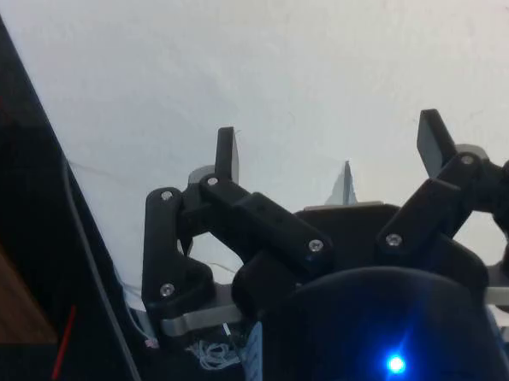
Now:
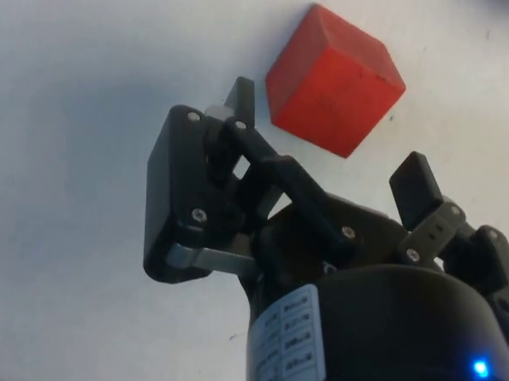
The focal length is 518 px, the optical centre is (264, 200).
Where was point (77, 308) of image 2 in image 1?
[127, 120]
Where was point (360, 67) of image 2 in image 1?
out of view
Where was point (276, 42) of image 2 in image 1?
out of view
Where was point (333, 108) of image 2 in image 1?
out of view
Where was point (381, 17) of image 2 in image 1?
out of view
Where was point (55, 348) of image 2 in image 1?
[123, 157]
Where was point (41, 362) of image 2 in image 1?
[118, 169]
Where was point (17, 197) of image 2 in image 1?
[70, 36]
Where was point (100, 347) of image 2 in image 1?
[150, 152]
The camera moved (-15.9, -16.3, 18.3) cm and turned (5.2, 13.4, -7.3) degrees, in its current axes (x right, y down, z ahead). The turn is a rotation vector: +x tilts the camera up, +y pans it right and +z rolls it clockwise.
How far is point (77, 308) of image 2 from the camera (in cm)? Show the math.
Match in image 1: (127, 120)
Lens distortion: small
Corrected for the turn = (127, 120) rotated by (-5.2, -13.4, 7.3) degrees = (-1, 136)
Disparity in y = 136 - 308 = -172 px
Pixels from centre = 136 - 200 = -64 px
Depth = (focal length * move down - pixels from centre * move ahead) / disparity = (518 * (-16.3) - (-64) * 18.3) / (-172) = (-8443.4 - (-1171.2)) / (-172) = -7272.2 / (-172) = 42.3 cm
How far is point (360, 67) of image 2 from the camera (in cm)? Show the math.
Match in image 1: out of view, so can't triangulate
Depth ≈ 24.4 cm
